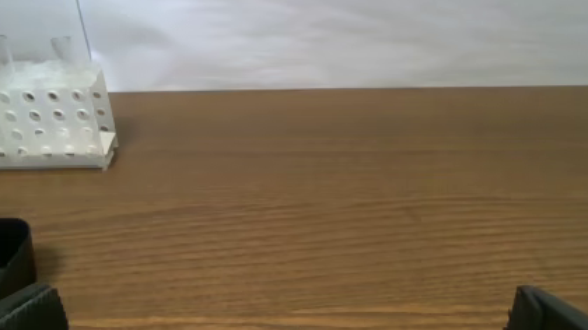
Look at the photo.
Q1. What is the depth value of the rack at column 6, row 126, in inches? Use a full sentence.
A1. The distance from the camera to the rack at column 6, row 126 is 16.6 inches.

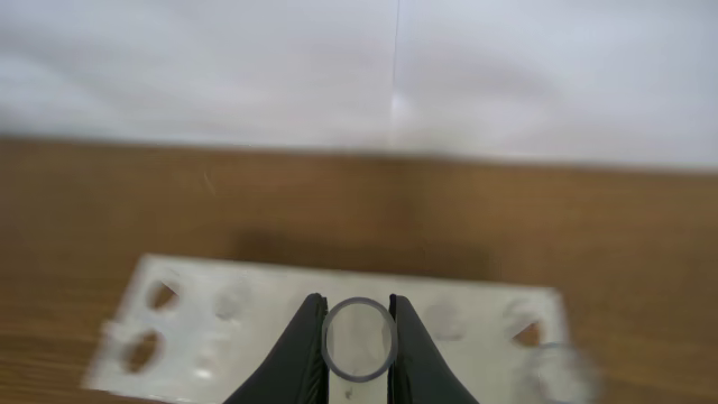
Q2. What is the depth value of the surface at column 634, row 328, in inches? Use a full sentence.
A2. The distance from the camera to the surface at column 634, row 328 is 9.2 inches.

